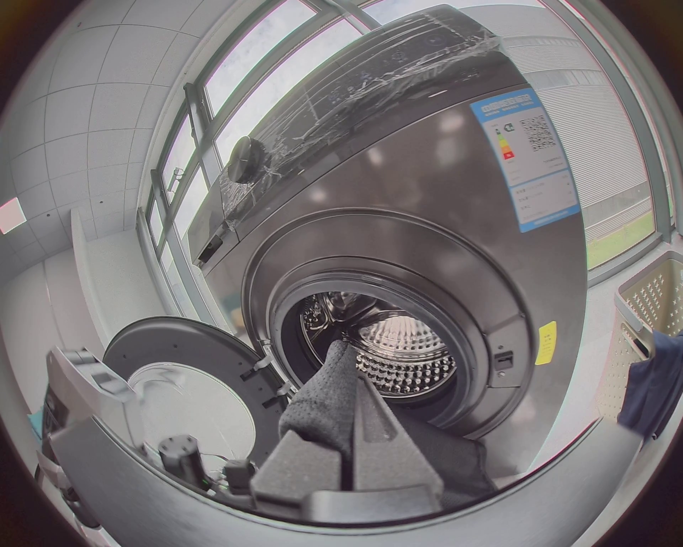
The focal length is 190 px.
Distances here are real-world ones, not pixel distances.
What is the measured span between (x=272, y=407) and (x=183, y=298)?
123.97 inches

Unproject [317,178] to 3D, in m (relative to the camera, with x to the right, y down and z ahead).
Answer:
(-0.024, -0.094, 0.171)

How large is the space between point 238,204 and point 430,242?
0.239 metres

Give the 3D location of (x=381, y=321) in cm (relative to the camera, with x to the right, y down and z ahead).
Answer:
(12.1, 15.2, 55.7)

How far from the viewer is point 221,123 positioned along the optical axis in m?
1.132

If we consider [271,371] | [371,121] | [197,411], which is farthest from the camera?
[271,371]

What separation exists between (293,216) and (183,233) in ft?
8.758

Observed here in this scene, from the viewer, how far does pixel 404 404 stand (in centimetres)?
31.3

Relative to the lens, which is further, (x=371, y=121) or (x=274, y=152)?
(x=274, y=152)

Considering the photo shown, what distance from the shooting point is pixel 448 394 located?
244 millimetres

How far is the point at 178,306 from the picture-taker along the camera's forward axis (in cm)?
264.3

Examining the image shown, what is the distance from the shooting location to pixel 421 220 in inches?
5.85

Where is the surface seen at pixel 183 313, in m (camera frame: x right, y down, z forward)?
(-2.771, 0.706, 2.572)

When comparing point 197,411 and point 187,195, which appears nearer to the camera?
point 197,411

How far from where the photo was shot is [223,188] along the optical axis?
0.780 ft

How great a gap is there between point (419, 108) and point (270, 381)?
1.527ft

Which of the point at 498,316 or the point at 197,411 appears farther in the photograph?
the point at 197,411

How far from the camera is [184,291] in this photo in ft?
7.443

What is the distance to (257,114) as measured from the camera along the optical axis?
1.028 m

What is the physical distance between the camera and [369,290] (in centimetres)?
19.5

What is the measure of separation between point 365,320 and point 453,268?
1.500ft

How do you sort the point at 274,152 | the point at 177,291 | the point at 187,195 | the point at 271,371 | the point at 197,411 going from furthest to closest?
the point at 177,291, the point at 187,195, the point at 271,371, the point at 197,411, the point at 274,152

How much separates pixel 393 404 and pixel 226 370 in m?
0.342
